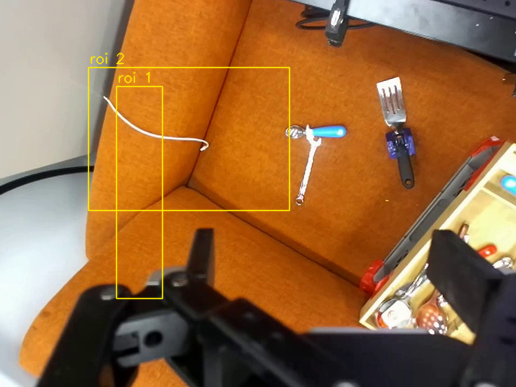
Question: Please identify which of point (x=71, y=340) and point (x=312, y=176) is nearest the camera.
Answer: point (x=71, y=340)

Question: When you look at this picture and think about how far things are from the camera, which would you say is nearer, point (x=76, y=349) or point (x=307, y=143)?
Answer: point (x=76, y=349)

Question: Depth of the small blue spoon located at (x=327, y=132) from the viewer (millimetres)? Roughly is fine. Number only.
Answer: 875

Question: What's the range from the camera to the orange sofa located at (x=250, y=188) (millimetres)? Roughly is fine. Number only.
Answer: 1005

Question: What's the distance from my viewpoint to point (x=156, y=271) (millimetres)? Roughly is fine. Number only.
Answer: 839

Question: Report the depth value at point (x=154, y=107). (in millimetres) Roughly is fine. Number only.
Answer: 854

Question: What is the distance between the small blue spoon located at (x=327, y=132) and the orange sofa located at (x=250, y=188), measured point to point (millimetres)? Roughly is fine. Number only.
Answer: 248

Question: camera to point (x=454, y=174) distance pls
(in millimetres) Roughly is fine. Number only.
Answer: 844

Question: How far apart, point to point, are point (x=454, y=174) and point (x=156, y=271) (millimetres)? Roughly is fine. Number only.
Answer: 666

